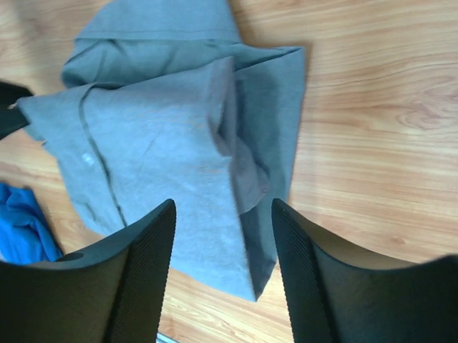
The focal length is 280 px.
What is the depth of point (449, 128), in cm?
17.7
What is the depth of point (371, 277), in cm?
5.0
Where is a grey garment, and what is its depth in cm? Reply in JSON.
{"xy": [174, 110], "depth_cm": 18.9}
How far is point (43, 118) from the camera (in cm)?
24.2
